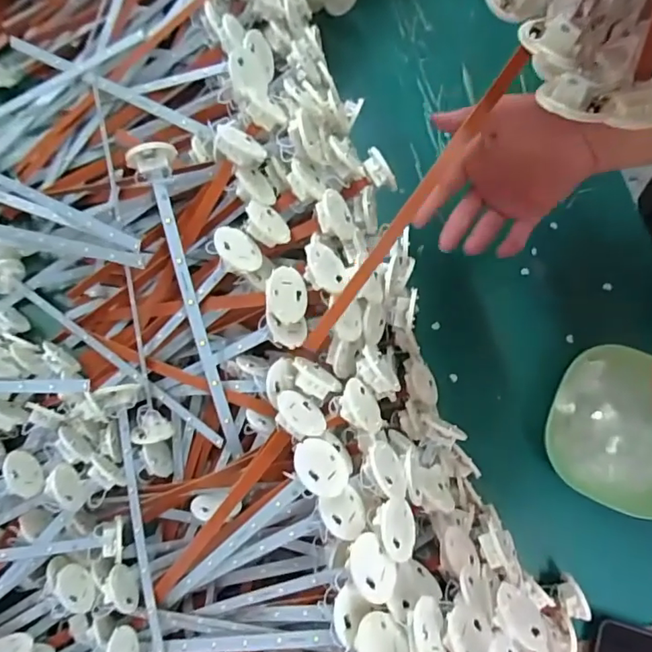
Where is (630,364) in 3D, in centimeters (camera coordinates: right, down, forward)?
(29.2, 3.7, 49.0)

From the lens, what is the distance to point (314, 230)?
0.389 metres

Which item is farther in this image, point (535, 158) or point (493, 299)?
point (493, 299)

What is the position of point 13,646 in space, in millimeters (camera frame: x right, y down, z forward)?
(-246, 252, 401)

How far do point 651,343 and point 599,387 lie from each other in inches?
2.85

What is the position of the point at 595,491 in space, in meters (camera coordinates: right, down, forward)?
(0.248, 0.152, 0.470)

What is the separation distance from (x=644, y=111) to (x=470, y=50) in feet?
1.192

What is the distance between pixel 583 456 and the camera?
1.594 feet

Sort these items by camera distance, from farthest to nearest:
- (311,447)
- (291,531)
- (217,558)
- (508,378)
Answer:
(508,378) → (217,558) → (291,531) → (311,447)

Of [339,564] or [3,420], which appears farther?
[3,420]

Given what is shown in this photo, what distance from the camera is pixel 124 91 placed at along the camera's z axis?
459mm

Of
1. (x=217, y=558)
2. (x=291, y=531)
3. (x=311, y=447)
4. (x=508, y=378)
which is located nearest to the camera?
(x=311, y=447)

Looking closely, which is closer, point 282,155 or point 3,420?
point 282,155

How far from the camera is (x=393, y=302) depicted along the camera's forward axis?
1.358ft

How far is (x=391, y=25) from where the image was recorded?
0.573m

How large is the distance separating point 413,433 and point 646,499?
0.224 meters

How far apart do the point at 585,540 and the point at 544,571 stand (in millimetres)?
53

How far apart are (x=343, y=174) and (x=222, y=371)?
18.8 cm

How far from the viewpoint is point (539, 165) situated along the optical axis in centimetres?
41.2

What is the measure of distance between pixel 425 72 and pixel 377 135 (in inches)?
3.67

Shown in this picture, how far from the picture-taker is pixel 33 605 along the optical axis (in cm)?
43.9

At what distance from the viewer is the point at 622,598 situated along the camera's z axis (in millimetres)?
474

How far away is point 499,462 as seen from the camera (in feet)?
1.641
